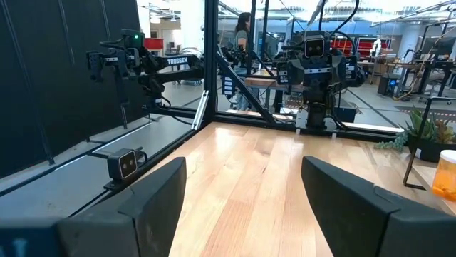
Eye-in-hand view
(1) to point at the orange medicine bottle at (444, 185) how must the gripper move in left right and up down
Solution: 32.3 cm right and 15.0 cm down in the gripper's frame.
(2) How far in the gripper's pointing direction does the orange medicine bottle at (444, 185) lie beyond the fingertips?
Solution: Approx. 20.6 cm.
